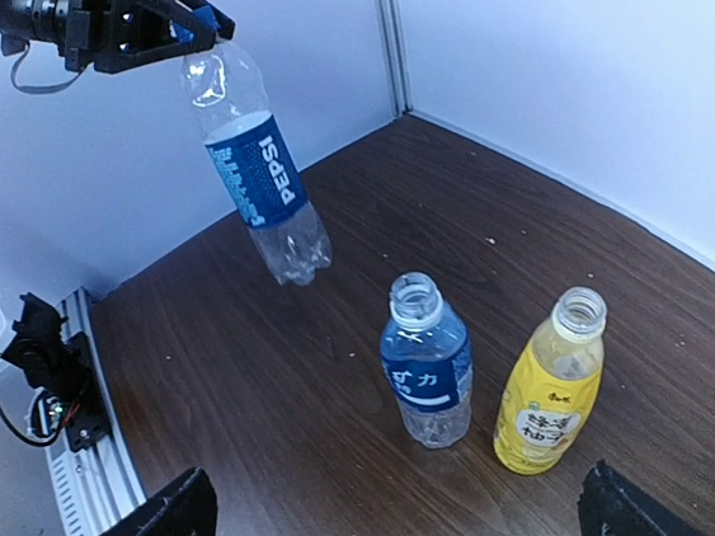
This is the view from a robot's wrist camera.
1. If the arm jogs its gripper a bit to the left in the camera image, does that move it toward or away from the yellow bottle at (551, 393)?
away from
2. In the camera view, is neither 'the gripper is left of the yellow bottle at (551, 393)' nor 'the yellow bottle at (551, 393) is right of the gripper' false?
yes
